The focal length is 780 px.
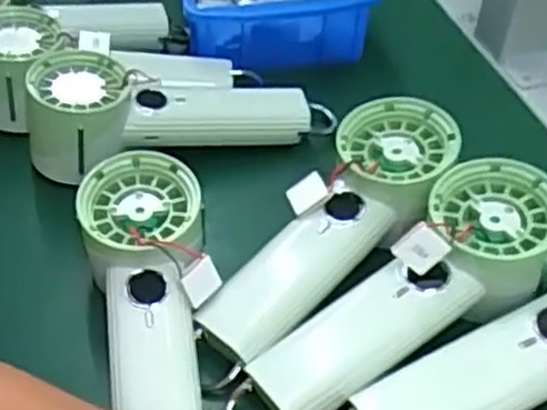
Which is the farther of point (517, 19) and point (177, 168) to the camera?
point (517, 19)

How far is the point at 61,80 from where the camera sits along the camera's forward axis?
18.45 inches

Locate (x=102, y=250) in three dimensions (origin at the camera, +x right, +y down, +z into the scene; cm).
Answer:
(-8.5, 2.3, 37.9)

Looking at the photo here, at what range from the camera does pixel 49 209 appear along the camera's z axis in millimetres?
484

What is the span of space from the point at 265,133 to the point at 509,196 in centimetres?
15.7

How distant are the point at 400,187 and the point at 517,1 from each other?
0.213 m

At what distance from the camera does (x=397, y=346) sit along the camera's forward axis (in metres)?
0.375

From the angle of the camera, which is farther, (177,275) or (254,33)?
(254,33)

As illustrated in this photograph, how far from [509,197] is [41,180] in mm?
272

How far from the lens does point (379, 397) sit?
0.363 m

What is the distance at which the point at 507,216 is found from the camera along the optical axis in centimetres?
40.2

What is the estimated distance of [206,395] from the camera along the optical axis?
0.383m

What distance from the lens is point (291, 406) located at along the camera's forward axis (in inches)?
13.84

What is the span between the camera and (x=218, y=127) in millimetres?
485

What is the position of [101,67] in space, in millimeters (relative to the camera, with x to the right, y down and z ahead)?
(-105, -85, 471)

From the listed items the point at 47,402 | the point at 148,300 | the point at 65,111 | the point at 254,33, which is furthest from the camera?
the point at 254,33

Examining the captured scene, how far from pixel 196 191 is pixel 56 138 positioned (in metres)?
0.112

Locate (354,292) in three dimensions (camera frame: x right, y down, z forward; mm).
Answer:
(39, 44, 392)

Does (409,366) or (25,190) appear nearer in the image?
(409,366)

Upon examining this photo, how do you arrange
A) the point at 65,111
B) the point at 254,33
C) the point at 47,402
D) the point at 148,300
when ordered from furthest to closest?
the point at 254,33, the point at 65,111, the point at 148,300, the point at 47,402

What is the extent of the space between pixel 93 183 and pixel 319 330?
0.451 ft

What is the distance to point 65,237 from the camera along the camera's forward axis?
1.560ft

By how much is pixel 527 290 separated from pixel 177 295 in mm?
169
